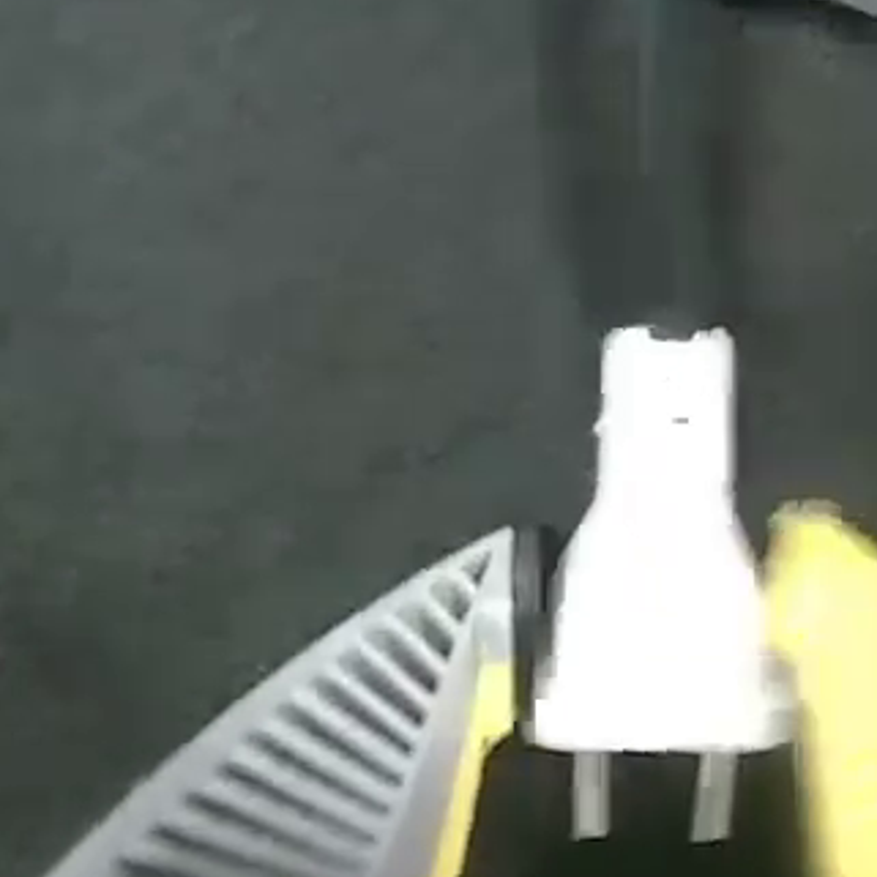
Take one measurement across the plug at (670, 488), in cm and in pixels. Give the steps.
True span ≈ 3.8 cm
Edge pixels: (658, 753), (677, 338)
Span in pixels = √((677 - 658)² + (753 - 338)²) = 415 px
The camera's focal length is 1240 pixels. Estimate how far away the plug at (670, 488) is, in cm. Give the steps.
Depth = focal length × true span / span in pixels = 1240 × 3.8 / 415 = 11.4 cm
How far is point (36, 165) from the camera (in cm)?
11.2
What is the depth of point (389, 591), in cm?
12.1
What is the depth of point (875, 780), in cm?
9.2
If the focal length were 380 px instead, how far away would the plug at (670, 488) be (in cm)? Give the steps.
Depth = focal length × true span / span in pixels = 380 × 3.8 / 415 = 3.5 cm
